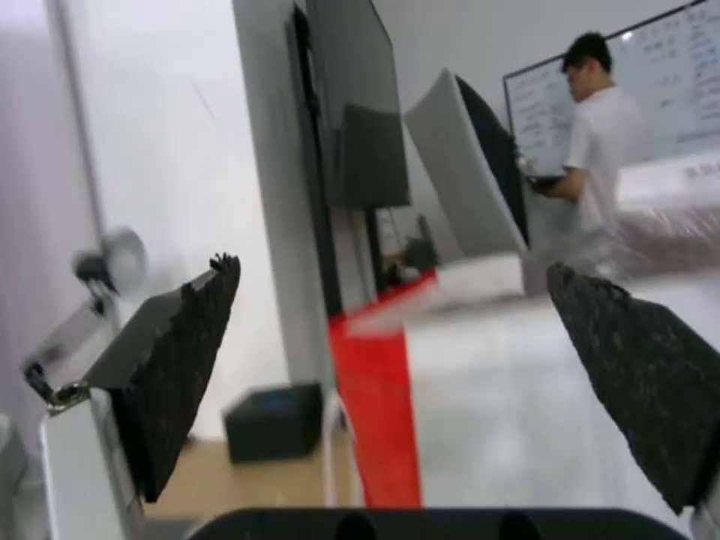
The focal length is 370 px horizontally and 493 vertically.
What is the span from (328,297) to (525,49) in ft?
8.058

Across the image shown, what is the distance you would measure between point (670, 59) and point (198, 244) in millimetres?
2861

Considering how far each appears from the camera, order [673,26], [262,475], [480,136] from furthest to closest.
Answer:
1. [673,26]
2. [480,136]
3. [262,475]

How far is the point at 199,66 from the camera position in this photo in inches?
36.02

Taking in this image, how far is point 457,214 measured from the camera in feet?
6.401

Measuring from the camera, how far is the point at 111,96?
1.013 meters

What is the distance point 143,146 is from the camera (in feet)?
3.259

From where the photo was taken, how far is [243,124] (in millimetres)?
889

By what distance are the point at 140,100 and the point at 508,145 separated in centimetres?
149.5

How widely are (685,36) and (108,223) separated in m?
3.125

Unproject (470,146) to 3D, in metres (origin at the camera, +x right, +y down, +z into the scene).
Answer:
(0.472, -0.399, 1.579)

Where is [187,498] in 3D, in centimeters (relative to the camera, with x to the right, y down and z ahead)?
(-35.7, 35.2, 74.4)

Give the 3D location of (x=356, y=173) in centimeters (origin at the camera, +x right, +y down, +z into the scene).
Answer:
(-1.3, -20.2, 102.8)

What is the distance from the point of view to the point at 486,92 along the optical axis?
2778mm

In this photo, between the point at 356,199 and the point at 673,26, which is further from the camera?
the point at 673,26

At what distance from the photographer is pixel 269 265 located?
2.944 ft

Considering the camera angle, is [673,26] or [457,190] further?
[673,26]

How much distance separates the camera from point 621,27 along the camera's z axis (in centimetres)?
243.7

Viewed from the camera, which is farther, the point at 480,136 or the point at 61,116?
the point at 480,136

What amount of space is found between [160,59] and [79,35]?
0.973 feet

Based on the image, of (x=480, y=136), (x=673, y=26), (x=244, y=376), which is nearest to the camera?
(x=244, y=376)

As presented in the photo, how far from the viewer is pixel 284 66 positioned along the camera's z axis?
1051 millimetres

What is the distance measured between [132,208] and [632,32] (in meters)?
2.899
